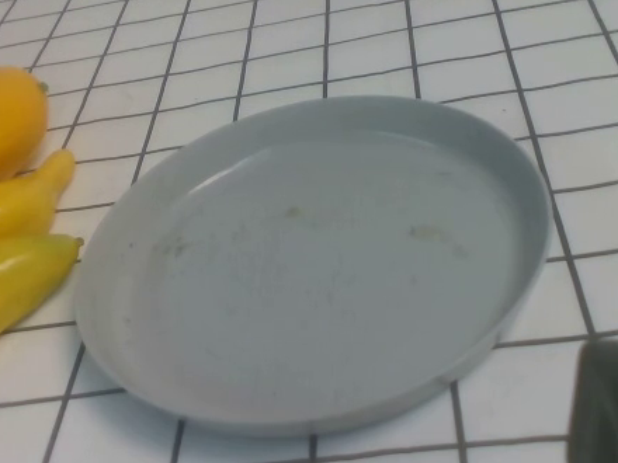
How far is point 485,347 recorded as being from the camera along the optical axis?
0.960ft

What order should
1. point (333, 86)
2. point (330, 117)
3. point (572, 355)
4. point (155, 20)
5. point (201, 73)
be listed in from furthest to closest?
1. point (155, 20)
2. point (201, 73)
3. point (333, 86)
4. point (330, 117)
5. point (572, 355)

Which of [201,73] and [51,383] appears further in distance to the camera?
[201,73]

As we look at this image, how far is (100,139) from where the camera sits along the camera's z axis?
47.7 centimetres

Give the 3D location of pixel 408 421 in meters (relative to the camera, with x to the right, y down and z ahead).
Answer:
(0.034, 0.065, 0.291)

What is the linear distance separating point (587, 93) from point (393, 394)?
20.6 centimetres

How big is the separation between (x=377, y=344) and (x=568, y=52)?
0.21 m

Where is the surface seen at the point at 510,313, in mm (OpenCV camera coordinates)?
(71, 29, 298)

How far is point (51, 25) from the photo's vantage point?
609mm

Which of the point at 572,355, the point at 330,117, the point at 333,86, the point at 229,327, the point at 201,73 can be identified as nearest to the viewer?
the point at 572,355

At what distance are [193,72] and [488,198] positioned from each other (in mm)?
224

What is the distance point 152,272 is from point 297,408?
4.28 inches

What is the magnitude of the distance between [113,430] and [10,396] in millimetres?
53

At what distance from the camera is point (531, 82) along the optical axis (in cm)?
42.9

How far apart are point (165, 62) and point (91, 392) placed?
257 millimetres

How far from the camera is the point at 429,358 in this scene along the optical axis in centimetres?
30.6

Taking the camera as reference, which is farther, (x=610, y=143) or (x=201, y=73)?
(x=201, y=73)

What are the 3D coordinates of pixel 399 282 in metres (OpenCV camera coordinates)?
(0.036, 0.021, 0.339)

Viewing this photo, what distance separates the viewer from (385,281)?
34.2cm

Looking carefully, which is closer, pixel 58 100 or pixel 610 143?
pixel 610 143

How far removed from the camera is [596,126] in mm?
390

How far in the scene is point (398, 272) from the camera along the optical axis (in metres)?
0.34

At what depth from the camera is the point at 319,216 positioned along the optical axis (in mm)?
381
